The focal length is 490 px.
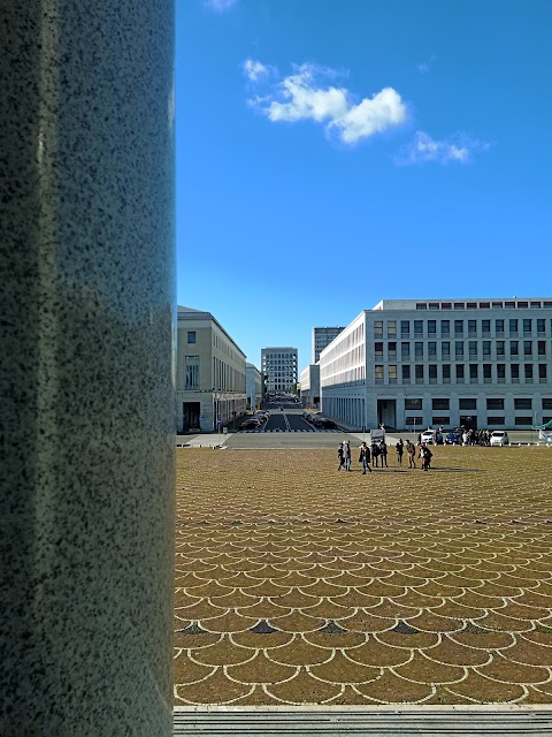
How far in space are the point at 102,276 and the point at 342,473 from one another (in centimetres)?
2156

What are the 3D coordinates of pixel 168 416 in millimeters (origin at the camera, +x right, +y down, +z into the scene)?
(-407, 181, 1865)

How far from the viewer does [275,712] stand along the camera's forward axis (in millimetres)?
4250

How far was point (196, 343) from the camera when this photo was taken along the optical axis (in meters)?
59.2

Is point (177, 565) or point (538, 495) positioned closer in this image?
point (177, 565)

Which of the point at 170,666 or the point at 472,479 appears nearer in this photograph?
the point at 170,666

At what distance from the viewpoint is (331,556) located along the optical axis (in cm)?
912

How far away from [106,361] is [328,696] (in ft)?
14.8

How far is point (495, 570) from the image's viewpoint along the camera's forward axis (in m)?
8.38

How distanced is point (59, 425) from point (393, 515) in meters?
12.8

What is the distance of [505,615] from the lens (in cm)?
651

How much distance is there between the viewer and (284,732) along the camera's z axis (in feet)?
12.9

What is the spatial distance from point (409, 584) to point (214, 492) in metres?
10.2

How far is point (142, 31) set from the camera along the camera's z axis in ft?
5.59

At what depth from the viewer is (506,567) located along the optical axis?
8555mm

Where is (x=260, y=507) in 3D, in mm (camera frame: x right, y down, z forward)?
(-446, 3977, 14133)

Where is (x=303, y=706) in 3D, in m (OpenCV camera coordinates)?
(0.24, 3.00, 4.37)

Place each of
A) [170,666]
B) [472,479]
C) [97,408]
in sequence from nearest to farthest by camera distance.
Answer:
1. [97,408]
2. [170,666]
3. [472,479]

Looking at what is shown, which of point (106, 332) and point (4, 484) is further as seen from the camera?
point (106, 332)

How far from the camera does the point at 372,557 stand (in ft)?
29.7

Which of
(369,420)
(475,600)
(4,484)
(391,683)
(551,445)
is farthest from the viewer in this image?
(369,420)

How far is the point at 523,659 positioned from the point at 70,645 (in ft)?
18.9

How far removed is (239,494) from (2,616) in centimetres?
1580
